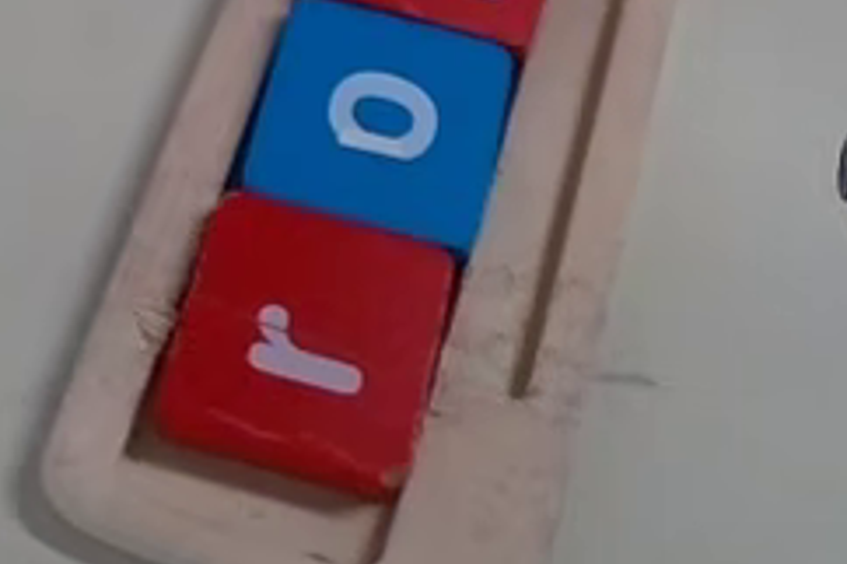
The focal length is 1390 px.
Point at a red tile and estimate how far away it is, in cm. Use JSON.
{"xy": [302, 355], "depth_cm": 15.7}
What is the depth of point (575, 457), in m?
0.16
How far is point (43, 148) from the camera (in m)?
0.17
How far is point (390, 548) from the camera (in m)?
0.15
